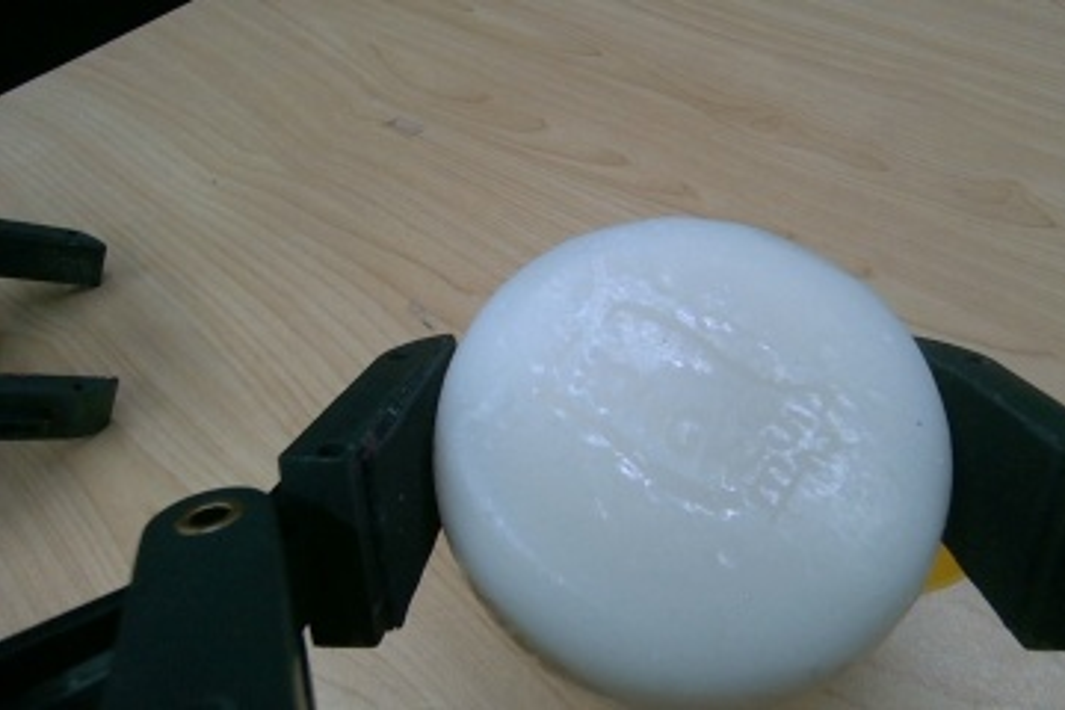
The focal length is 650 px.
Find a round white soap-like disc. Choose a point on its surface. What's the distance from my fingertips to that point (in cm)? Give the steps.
Where the fingertips would meet: at (674, 392), depth ≈ 11.2 cm
Round white soap-like disc: at (696, 445), depth ≈ 7.3 cm
Forward = object depth - fingertip depth = 7.3 - 11.2 = -3.9 cm
Right of the fingertips ≈ -0.1 cm
Down from the fingertips ≈ 0.4 cm
Straight-line distance = sqrt(forward^2 + right^2 + down^2) = sqrt((-3.9)^2 + (-0.1)^2 + 0.4^2) = 3.9 cm
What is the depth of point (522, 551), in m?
0.07
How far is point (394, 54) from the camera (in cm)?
35.5
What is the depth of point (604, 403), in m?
0.07
